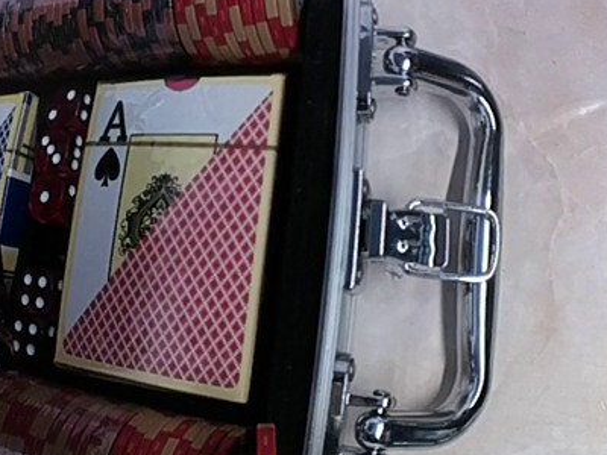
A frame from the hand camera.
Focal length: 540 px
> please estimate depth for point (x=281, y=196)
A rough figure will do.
6 in
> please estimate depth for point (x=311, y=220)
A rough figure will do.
5 in
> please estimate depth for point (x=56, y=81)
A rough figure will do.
7 in
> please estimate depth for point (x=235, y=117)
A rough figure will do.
6 in
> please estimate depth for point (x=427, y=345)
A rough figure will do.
6 in
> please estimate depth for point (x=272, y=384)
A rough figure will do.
5 in
